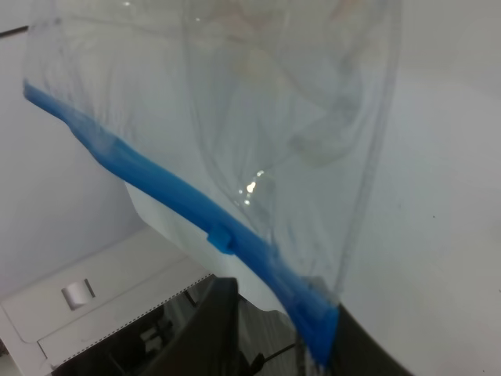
(1) What lateral offset do the fingertips have to make up to be aligned with the blue strip, in millimeters?
Solution: right by 8 millimetres
(2) How far is the blue strip from me, looking through this camera, in millimeters?
Solution: 95 millimetres
